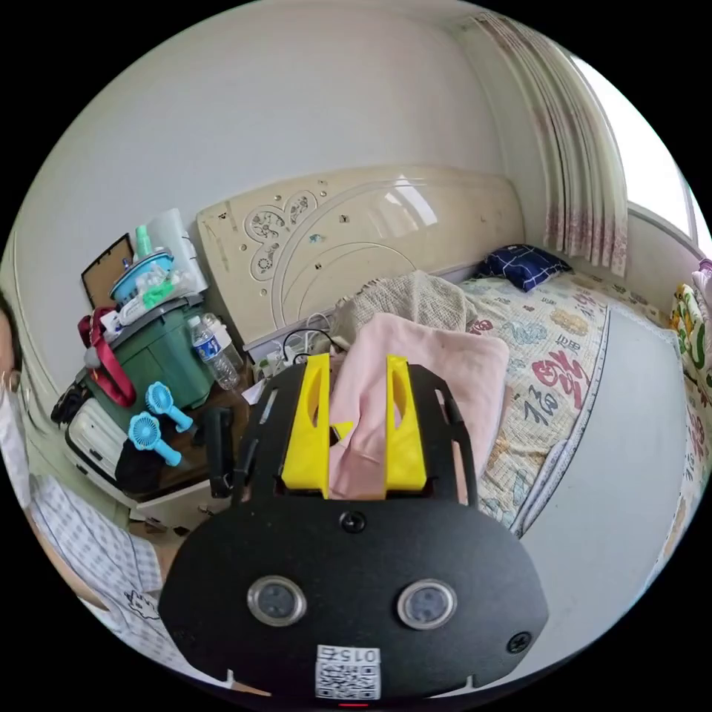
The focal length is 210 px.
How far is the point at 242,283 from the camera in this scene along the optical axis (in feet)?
2.392

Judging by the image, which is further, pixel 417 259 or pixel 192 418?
pixel 417 259

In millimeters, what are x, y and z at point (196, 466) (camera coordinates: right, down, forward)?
(-445, 296, 446)

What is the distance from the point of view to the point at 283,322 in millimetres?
847

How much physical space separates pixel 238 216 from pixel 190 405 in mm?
732

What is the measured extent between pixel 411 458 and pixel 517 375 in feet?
1.978

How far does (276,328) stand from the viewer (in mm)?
845

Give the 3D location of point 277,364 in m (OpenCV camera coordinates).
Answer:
(-0.247, 0.012, 0.643)

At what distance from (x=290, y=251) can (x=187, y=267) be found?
0.417 meters

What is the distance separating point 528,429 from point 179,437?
1004 millimetres

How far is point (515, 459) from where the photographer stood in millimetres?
334

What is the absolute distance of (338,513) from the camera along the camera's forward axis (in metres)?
0.046

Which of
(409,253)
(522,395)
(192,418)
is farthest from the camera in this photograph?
(409,253)

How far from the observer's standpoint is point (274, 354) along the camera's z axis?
693 millimetres

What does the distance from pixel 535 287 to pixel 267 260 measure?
1.319 m

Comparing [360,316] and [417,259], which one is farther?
[417,259]

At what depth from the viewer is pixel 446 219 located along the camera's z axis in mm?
926

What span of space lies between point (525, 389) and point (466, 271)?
91.6 cm

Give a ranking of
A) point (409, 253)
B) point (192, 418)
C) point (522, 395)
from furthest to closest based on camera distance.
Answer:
point (409, 253)
point (192, 418)
point (522, 395)

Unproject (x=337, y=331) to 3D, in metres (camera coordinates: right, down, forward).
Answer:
(-0.055, -0.093, 0.668)

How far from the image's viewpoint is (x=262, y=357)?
0.866 m

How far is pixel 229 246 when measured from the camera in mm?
661

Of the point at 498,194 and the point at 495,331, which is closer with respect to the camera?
the point at 495,331
